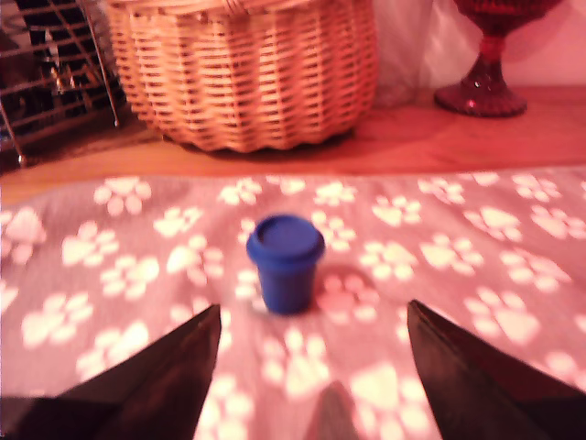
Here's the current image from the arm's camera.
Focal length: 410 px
the depth at the capsule? Answer in a sentence.
Answer: It's 17.8 cm away.
Looking at the picture, what's the actual width of the capsule? Tell me briefly.
Answer: 3.1 cm, roughly.
Need the capsule's length. Tell me briefly.
Answer: About 4.8 cm.
Quick check: how far is the wicker basket at pixel column 245, row 70 from the capsule at pixel column 285, row 262? Tell me briefly.
Answer: 16.8 cm or so.
